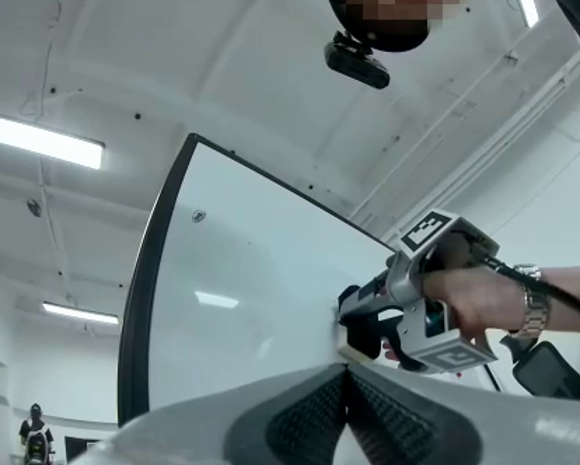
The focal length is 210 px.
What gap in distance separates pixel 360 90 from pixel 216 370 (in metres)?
2.790

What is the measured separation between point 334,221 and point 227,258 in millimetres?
359

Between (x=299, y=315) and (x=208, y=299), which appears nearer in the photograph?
(x=208, y=299)

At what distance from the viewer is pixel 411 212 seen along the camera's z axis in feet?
7.631

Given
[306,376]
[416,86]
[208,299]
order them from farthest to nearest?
[416,86] → [208,299] → [306,376]

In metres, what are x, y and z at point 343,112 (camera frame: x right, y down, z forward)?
(0.587, -1.452, 2.320)

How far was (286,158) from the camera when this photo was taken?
104.49 inches

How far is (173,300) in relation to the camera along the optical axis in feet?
0.554

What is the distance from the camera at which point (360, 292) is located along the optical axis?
0.789ft

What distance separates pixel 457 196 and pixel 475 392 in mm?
3184

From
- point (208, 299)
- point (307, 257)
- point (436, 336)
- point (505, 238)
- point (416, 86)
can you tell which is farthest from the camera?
point (416, 86)

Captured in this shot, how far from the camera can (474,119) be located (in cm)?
196.5

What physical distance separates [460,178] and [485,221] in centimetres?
65.5

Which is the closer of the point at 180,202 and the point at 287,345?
the point at 287,345

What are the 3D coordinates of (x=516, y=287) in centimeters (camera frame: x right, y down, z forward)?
(17.4, 4.0, 10.2)

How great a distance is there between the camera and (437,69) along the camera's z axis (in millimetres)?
1890

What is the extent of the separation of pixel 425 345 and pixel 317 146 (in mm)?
2738

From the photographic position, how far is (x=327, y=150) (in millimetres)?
2641

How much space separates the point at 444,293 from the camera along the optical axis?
0.483ft

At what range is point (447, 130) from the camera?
2174 millimetres

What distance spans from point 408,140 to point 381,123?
52.8 centimetres

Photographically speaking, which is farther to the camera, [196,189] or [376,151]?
[376,151]

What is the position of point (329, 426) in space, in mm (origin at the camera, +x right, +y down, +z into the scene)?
(14, 89, 73)
